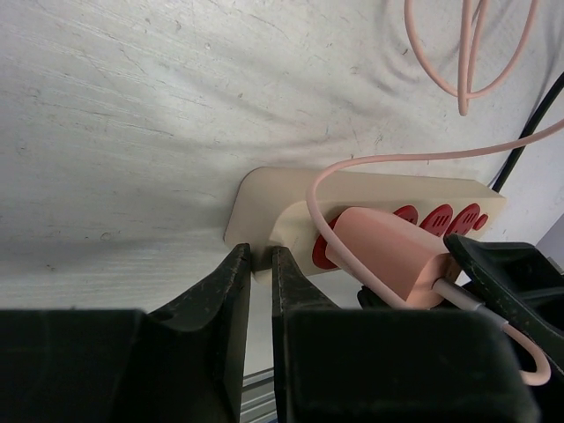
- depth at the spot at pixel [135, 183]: 0.125 meters
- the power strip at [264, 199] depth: 0.145 meters
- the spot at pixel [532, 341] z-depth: 0.121 meters
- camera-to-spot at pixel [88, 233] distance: 0.126 meters
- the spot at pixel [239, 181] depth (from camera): 0.152 meters
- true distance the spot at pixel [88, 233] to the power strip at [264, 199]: 0.068 meters
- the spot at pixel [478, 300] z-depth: 0.134 meters
